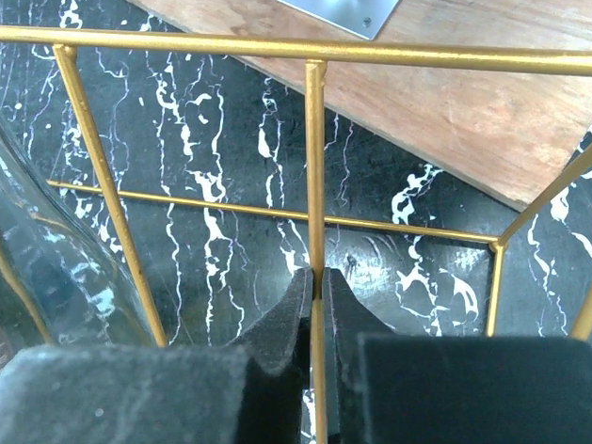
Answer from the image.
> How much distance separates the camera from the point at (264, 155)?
Roughly 33.8 centimetres.
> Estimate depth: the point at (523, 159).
About 26.7 centimetres.
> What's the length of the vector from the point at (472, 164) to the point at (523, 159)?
They're about 3.3 centimetres apart.
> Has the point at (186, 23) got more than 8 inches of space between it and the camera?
Yes.
